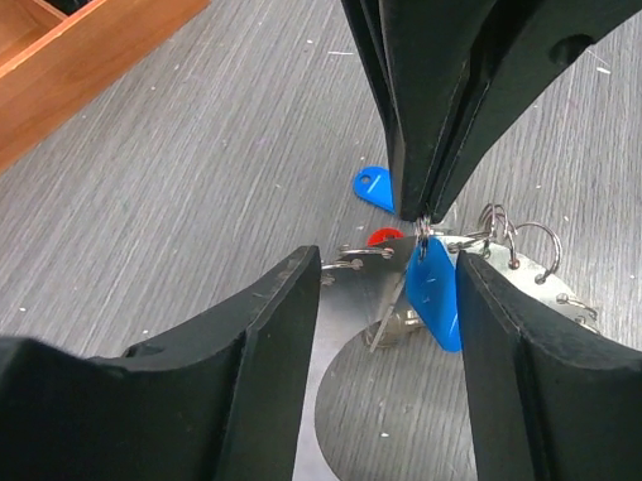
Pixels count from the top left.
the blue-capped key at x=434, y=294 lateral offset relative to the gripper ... 1.4 centimetres right
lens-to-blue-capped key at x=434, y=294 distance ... 14.6 centimetres
